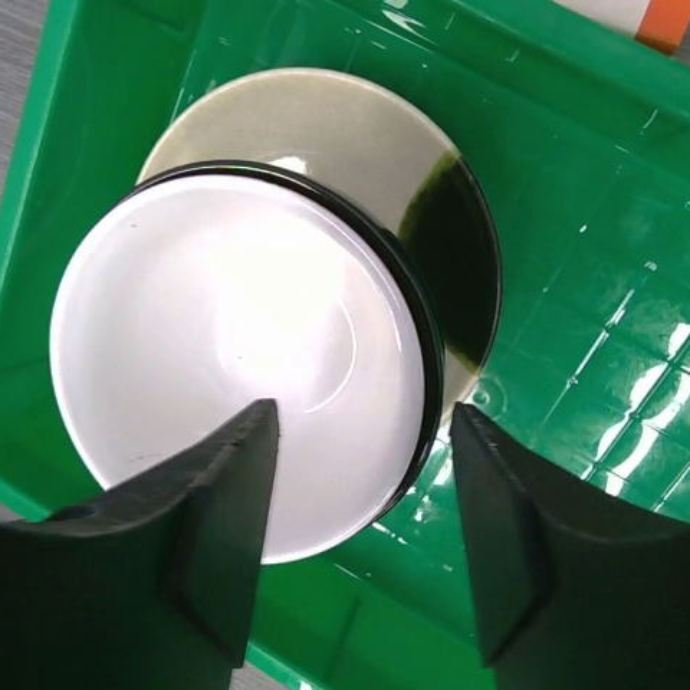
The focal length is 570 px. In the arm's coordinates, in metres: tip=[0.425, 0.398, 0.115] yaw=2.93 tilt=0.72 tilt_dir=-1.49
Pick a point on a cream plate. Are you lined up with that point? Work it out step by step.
Cream plate: pixel (299, 115)
Going straight down, the gripper lands at: (371, 402)
Error right in the image ≈ -0.040 m
Error up in the image ≈ 0.089 m
Image right, in the arm's axes = (cos(yaw), sin(yaw)) = (cos(2.93), sin(2.93)) = (-0.978, 0.210)
Image up, in the arm's axes = (-sin(yaw), cos(yaw)) = (-0.210, -0.978)
Move = error right · image right + error up · image up = -0.040 · (-0.978, 0.210) + 0.089 · (-0.210, -0.978) = (0.020, -0.095) m
New position = tip + move = (0.425, 0.398) + (0.020, -0.095) = (0.445, 0.303) m
Distance to move = √(0.020² + (-0.095)²) = 0.097 m
Lined up (within 0.02 m)? 0.097 ≥ 0.02, so no
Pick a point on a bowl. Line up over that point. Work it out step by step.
Bowl: pixel (227, 345)
Going straight down, the gripper lands at: (371, 402)
Error right in the image ≈ -0.047 m
Error up in the image ≈ 0.013 m
Image right, in the arm's axes = (cos(yaw), sin(yaw)) = (cos(2.93), sin(2.93)) = (-0.978, 0.210)
Image up, in the arm's axes = (-sin(yaw), cos(yaw)) = (-0.210, -0.978)
Move = error right · image right + error up · image up = -0.047 · (-0.978, 0.210) + 0.013 · (-0.210, -0.978) = (0.043, -0.023) m
New position = tip + move = (0.425, 0.398) + (0.043, -0.023) = (0.468, 0.375) m
Distance to move = √(0.043² + (-0.023)²) = 0.049 m
Lined up to begin with (within 0.02 m)? 0.049 ≥ 0.02, so no
